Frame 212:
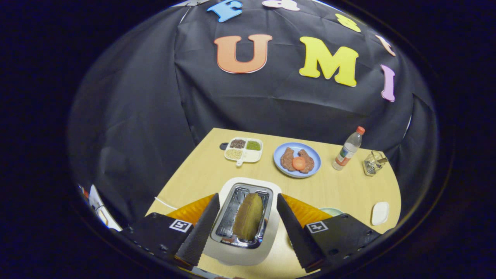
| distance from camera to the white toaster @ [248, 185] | 0.24 metres |
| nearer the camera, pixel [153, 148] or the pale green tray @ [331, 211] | the pale green tray @ [331, 211] |
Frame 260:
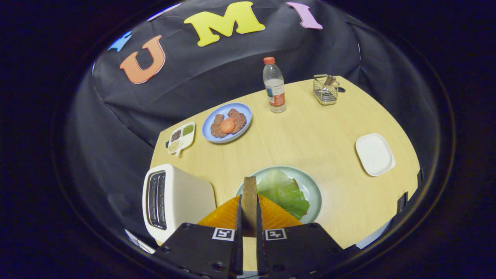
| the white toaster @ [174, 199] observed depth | 0.17 metres |
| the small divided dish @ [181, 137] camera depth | 0.51 metres |
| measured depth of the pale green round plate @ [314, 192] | 0.24 metres |
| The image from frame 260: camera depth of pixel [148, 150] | 0.71 metres |
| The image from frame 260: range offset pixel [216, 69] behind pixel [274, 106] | 0.10 metres |
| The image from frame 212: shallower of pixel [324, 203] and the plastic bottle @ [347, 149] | pixel [324, 203] |
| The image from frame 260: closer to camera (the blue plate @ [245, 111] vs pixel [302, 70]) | the blue plate @ [245, 111] |
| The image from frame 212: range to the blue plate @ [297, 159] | 0.50 metres |
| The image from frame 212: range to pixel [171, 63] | 0.47 metres |
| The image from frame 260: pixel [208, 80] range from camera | 0.59 metres |
